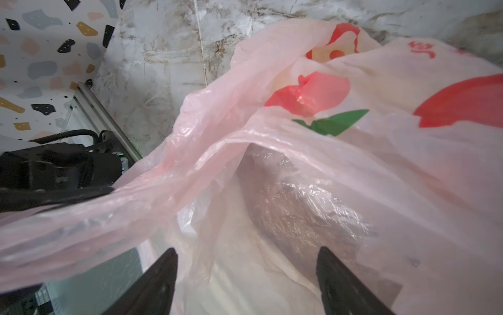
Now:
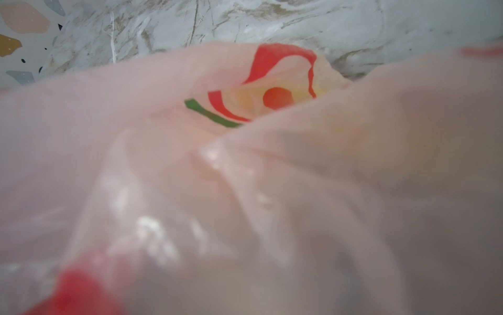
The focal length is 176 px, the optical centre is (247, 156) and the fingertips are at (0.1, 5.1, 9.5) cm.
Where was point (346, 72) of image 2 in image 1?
[375, 28]
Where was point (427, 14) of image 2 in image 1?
out of view
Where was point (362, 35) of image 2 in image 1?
[393, 2]
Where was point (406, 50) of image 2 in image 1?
[418, 17]
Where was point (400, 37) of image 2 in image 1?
[417, 6]
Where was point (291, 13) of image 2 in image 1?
out of view
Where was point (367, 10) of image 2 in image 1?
out of view
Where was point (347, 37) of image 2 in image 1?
[381, 3]
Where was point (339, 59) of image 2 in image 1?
[372, 18]
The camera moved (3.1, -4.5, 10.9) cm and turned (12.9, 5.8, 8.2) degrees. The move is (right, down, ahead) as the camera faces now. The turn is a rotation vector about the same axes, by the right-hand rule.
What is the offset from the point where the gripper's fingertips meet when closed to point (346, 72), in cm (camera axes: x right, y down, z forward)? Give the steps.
In image 1: (375, 28)
Lens distortion: small, but non-square pixels can throw off triangulation
Depth by eye ≈ 13.4 cm
Right of the camera ≈ 7.6 cm
Down from the camera ≈ -6.0 cm
From the fingertips = (right, down, depth) − fingertips = (7.6, -6.0, 13.4) − (0.1, 5.1, 9.5) = (7.5, -11.1, 3.9) cm
Would closing now pinch that exact spot? no
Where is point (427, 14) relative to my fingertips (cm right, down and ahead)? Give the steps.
In image 1: out of view, so can't triangulate
Depth by eye ≈ 12.2 cm
Right of the camera ≈ 12.6 cm
Down from the camera ≈ -9.2 cm
From the fingertips = (right, down, depth) − fingertips = (12.6, -9.2, 12.2) − (0.1, 5.1, 9.5) = (12.5, -14.3, 2.7) cm
Would closing now pinch that exact spot? no
